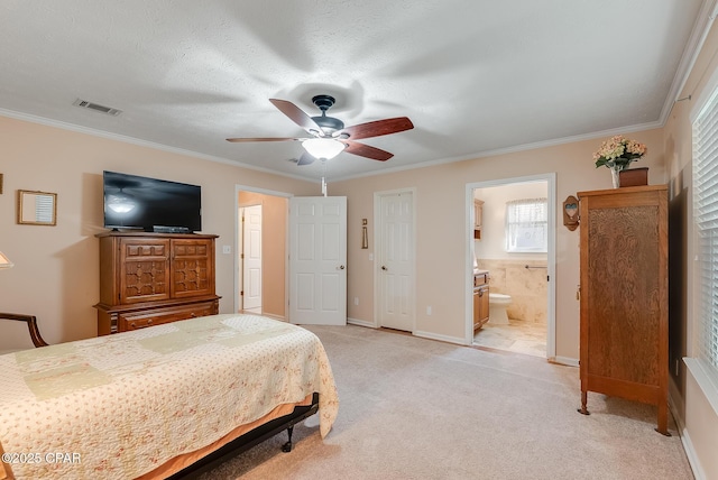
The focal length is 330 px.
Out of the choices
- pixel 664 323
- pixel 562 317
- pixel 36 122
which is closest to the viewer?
pixel 664 323

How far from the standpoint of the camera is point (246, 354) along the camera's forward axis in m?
1.82

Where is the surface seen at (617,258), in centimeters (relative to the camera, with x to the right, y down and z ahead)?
(193, 14, 248)

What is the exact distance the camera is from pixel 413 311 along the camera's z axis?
488cm

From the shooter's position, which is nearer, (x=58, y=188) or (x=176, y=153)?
(x=58, y=188)

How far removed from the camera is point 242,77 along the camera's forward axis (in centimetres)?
232

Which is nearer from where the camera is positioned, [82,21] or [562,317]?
[82,21]

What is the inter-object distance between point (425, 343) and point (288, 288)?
7.70 ft

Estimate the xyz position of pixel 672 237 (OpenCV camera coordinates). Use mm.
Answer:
(2449, -22, 2598)

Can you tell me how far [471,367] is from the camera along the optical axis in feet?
11.6

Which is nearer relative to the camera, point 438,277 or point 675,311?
point 675,311

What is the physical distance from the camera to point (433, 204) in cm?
462

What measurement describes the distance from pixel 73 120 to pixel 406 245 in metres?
4.05

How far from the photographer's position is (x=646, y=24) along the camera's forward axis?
176cm

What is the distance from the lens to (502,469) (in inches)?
75.3

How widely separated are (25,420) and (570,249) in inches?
167

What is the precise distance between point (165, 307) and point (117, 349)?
5.30ft

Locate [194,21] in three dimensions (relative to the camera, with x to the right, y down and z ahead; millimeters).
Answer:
(-872, -1158, 1765)

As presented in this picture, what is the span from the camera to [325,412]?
7.12 ft

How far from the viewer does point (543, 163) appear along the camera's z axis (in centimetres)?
377

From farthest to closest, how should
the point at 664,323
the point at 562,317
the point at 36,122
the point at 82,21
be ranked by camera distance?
the point at 562,317 → the point at 36,122 → the point at 664,323 → the point at 82,21

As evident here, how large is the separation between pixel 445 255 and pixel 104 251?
12.7 ft

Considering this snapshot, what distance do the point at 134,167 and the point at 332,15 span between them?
3.05 meters
